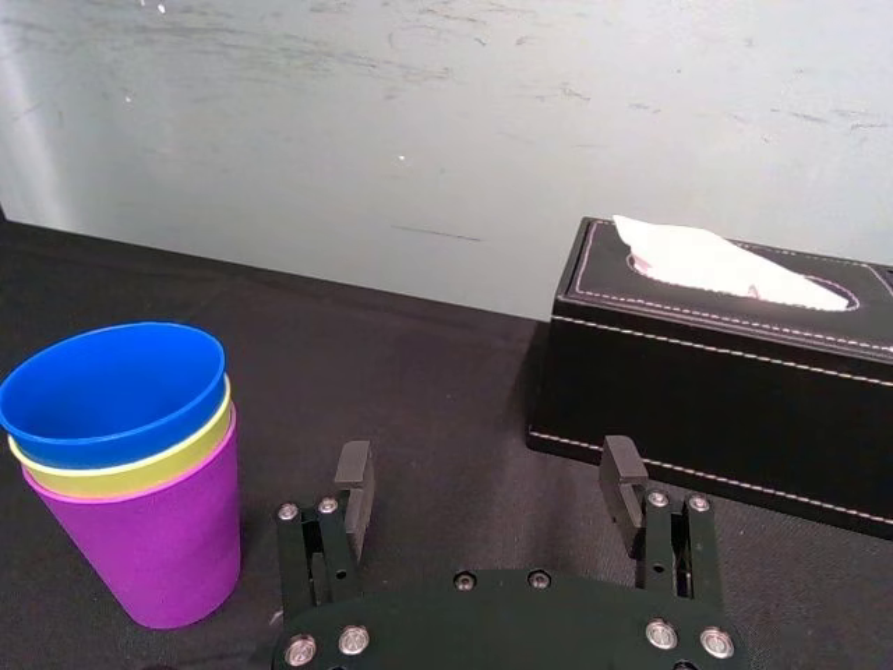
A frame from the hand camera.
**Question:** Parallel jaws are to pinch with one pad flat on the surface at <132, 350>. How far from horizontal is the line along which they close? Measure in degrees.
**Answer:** 9°

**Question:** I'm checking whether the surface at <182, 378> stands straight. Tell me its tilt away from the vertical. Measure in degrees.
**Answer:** 8°

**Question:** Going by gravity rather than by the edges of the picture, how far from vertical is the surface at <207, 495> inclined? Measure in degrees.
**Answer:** 7°

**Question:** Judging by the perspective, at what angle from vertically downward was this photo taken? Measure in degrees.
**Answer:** 58°

